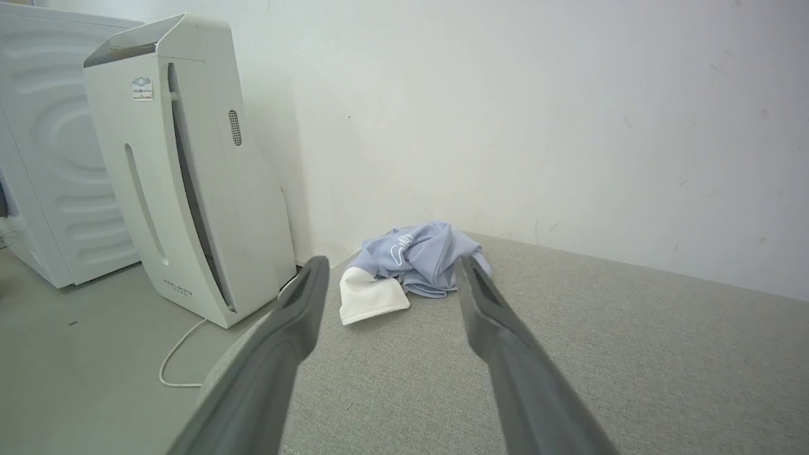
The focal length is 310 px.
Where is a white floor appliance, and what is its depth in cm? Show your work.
Pixel: (194, 182)
Opposite edges: (144, 25), (238, 319)
Size in pixels = sqrt((238 - 144)^2 + (319 - 25)^2) = 309 px
Physical size ≈ 79.1 cm
Distance from the camera = focal length * physical size / size in pixels = 310 * 79.1 / 309 = 79.4 cm
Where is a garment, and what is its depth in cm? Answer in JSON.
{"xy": [408, 258], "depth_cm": 39.6}
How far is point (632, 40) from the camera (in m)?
0.530
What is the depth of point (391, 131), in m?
0.826
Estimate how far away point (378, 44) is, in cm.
76.2
